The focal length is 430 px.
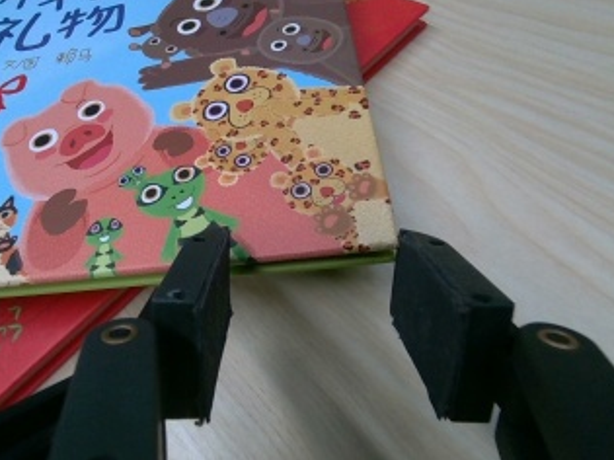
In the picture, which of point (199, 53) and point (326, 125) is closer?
point (326, 125)

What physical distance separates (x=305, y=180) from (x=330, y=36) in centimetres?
7.8

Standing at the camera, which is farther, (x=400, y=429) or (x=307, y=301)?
(x=307, y=301)

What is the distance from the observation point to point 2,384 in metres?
0.112

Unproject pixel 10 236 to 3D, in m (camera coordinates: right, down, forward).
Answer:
(-0.082, 0.002, 0.111)

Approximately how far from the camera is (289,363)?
11.9 centimetres

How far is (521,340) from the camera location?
67mm

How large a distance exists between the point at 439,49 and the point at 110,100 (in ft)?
0.441

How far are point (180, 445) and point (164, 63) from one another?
0.133 meters

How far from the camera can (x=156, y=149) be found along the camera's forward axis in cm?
13.0

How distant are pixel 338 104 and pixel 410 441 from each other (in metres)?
0.098

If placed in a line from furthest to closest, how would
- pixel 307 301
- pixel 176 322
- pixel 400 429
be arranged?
1. pixel 307 301
2. pixel 400 429
3. pixel 176 322

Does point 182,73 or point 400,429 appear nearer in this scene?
point 400,429

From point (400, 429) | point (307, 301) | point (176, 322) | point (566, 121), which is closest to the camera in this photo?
point (176, 322)

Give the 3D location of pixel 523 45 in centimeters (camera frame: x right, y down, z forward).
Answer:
(8.7, -7.4, 17.8)

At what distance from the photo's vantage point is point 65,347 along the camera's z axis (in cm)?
12.2

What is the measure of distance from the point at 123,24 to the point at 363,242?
147 mm

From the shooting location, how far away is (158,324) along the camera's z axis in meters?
0.067

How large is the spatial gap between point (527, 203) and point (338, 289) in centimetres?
6.7

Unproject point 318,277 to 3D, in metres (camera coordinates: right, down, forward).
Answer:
(0.003, 0.015, 0.132)

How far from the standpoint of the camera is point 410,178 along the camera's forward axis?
15.0 cm

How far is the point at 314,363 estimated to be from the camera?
11.8 cm

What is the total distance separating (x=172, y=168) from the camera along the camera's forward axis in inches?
4.86
